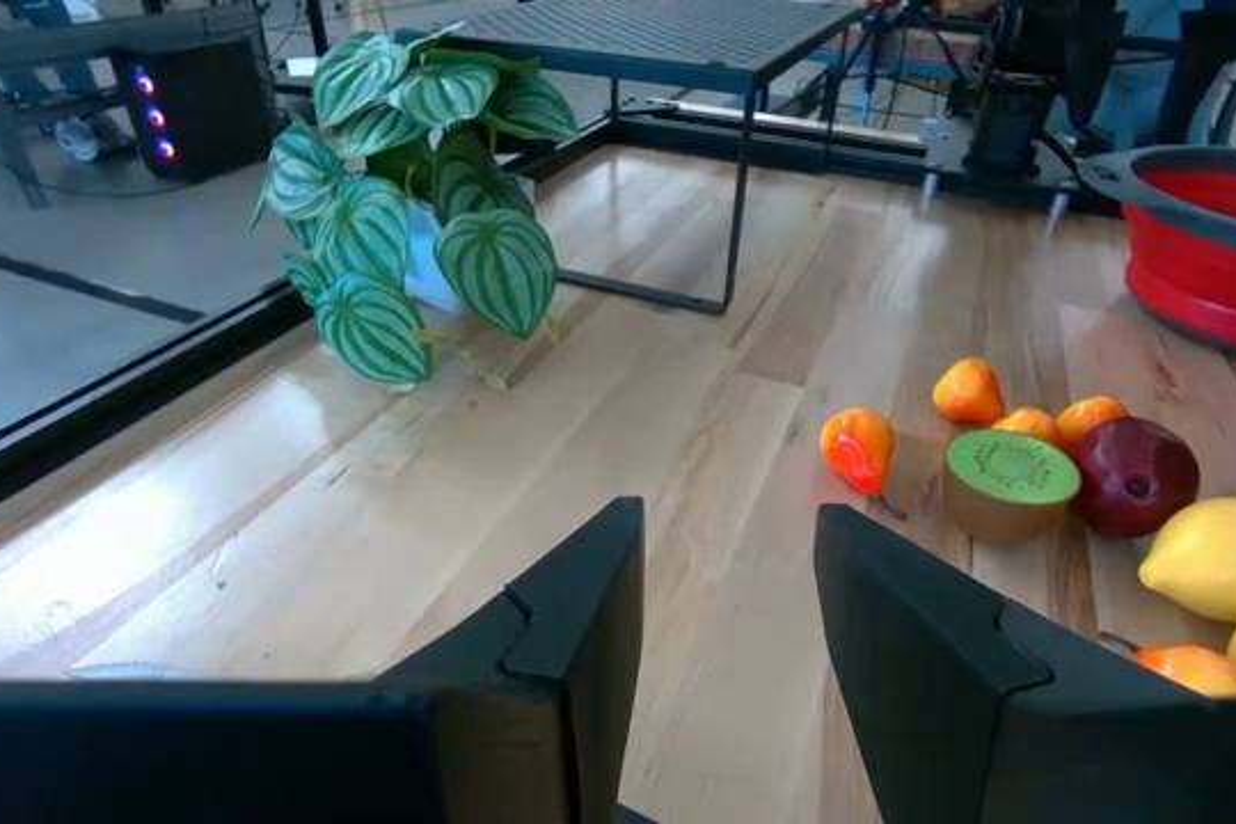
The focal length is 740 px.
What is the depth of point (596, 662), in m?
0.071
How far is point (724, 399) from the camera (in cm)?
37.7
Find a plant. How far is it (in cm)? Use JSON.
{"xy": [420, 101], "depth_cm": 35.6}
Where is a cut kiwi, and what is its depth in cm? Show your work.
Position in the image: (1010, 477)
Opposite edges: (946, 487), (1079, 487)
Apparent size = 1079 − 946 = 133 px
Real size ≈ 4.8 cm
Distance from the camera = focal length × real size / apparent size = 740 × 4.8 / 133 = 26.7 cm
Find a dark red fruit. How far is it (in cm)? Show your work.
Position in the image: (1131, 456)
Opposite edges: (1135, 417), (1135, 536)
Apparent size = 536 − 417 = 119 px
Real size ≈ 4.8 cm
Distance from the camera = focal length × real size / apparent size = 740 × 4.8 / 119 = 29.8 cm
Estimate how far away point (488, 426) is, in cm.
34.9
